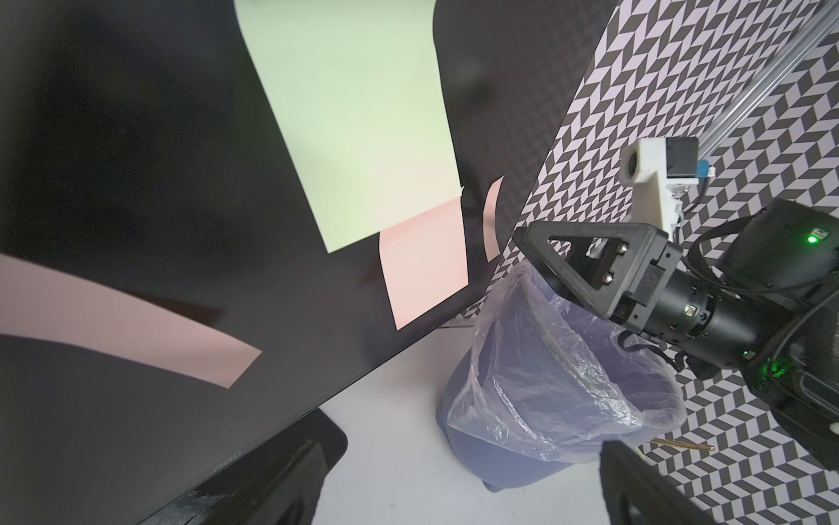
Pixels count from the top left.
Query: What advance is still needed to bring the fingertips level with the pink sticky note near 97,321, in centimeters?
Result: 1.0 centimeters
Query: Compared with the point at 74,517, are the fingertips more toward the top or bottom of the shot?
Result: Top
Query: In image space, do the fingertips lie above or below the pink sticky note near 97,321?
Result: Below
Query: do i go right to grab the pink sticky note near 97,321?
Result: No
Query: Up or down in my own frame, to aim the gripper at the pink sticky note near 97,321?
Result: Up
